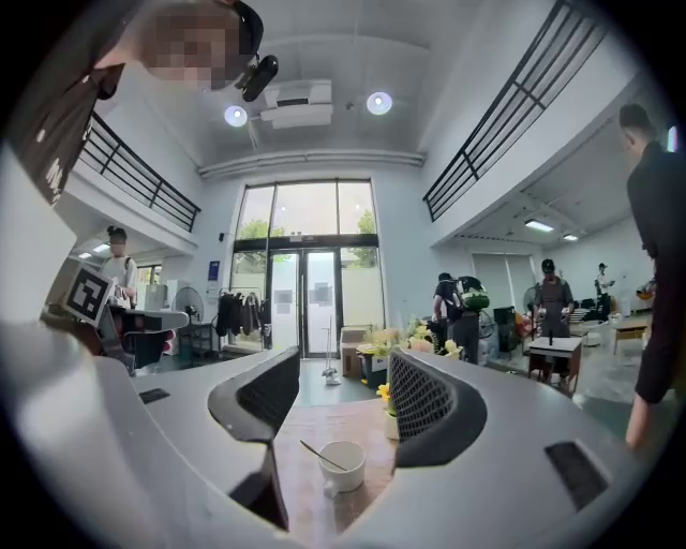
**Question:** Measure the straight-line distance from point (464, 251) to point (287, 141). [cm] No need to be exact.
**Answer:** 545 centimetres.

**Question:** Is point (464, 251) in excess of 100 centimetres from the lens? True or false?
**Answer:** True.

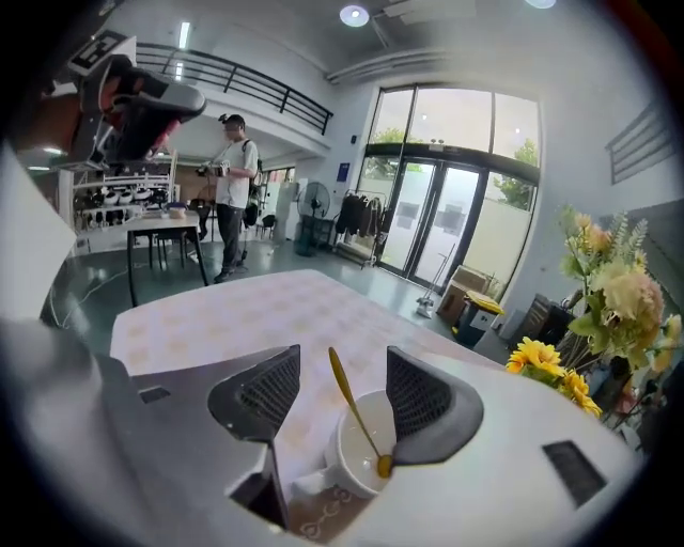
**Question:** Measure the straight-line distance from point (392, 225) to point (415, 254). [cm] No need to be exact.
**Answer:** 74 centimetres.

**Question:** Is point (333, 228) in excess of 600 centimetres from the lens? True or false?
**Answer:** False.

